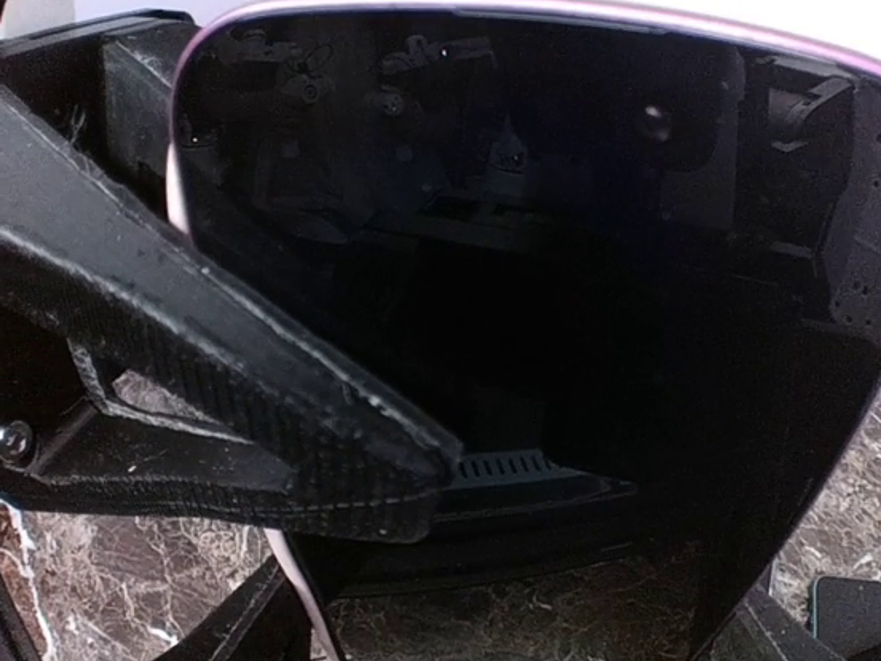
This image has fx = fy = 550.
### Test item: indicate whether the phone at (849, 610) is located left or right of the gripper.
Right for the phone at (849, 610).

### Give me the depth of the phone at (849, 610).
I'd estimate 11.1 in.

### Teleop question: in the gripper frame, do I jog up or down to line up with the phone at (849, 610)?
Move down.

